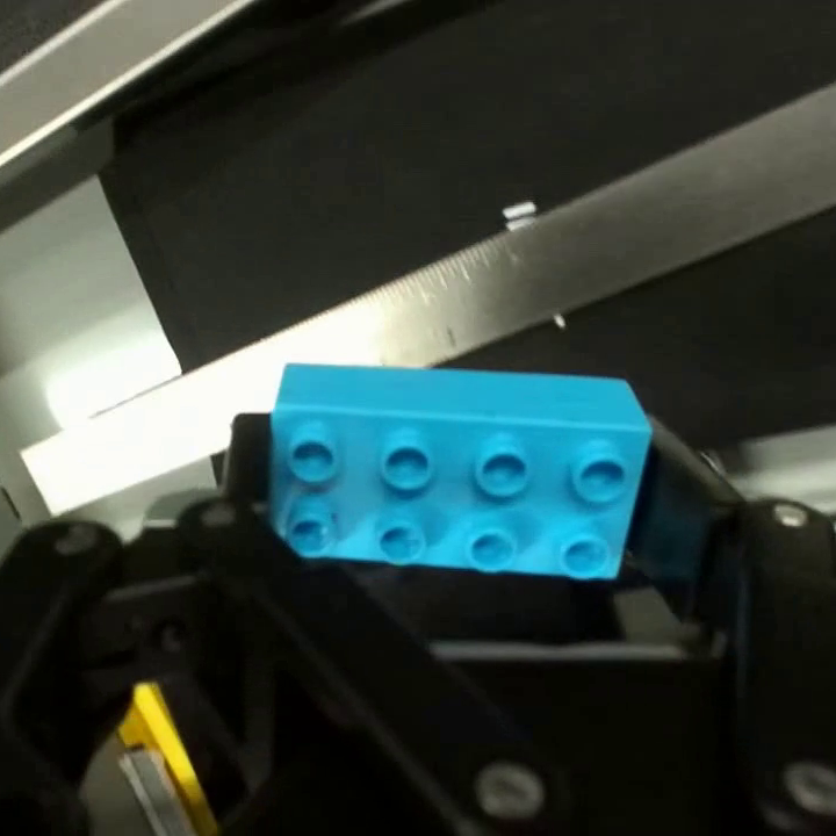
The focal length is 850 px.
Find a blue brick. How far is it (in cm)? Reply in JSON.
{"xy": [460, 470], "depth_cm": 14.9}
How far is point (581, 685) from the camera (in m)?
0.09
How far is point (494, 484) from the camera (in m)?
0.15
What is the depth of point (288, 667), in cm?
9.2
